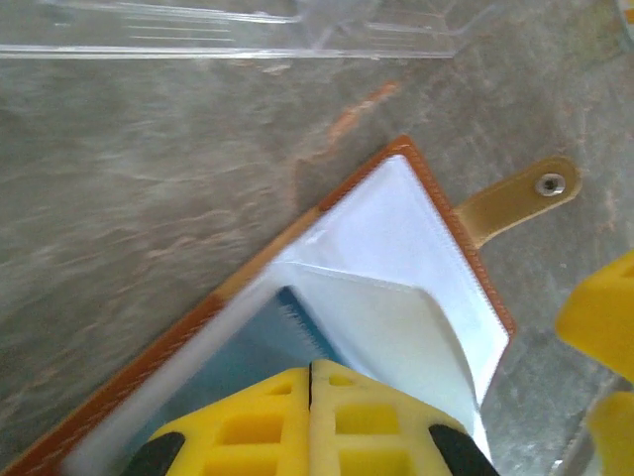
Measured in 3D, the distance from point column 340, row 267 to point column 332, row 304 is 0.5 inches.
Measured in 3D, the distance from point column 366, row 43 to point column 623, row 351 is 5.5 inches.
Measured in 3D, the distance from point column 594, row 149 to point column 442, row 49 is 7.4 inches.
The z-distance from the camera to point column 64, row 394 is 3.2 inches.
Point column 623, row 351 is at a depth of 3.5 inches.
